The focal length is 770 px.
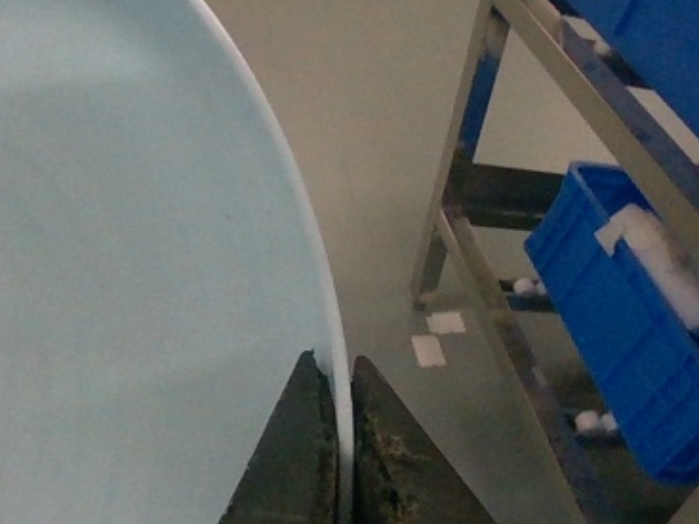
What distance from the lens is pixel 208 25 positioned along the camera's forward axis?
8.8 centimetres

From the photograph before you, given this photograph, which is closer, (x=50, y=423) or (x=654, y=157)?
(x=50, y=423)

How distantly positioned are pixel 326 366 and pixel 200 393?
0.081 feet

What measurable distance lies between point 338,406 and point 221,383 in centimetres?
2.1

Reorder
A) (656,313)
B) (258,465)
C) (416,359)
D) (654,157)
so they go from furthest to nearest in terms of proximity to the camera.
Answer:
(416,359)
(656,313)
(654,157)
(258,465)

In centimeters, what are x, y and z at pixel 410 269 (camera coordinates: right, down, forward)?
(11.7, 1.3, 156.2)

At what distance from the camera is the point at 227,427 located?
10.1 centimetres

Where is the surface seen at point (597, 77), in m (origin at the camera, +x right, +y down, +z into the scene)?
(0.261, -0.198, 0.833)

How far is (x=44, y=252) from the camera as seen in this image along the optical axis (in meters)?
0.120

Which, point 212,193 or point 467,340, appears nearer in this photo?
point 212,193

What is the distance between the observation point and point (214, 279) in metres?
0.104

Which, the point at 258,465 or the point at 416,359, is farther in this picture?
the point at 416,359

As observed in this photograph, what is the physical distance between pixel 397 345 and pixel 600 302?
44.4cm

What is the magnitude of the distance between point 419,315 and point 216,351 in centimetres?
138.6

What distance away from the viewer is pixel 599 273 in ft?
3.494

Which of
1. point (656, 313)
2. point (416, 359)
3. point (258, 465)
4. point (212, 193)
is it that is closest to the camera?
point (258, 465)

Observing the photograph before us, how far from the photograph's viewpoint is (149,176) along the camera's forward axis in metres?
0.112

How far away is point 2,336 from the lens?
4.79 inches

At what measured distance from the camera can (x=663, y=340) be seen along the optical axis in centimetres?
95.9

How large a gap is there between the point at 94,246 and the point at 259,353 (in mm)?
37

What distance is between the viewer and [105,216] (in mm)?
116

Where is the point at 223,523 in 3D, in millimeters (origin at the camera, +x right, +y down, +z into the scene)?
(-12, 24, 71)
